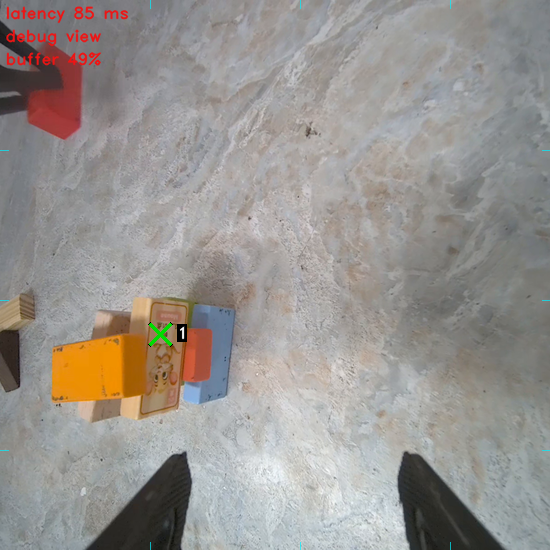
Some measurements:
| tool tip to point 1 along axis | 3.2 inches |
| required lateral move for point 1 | left |
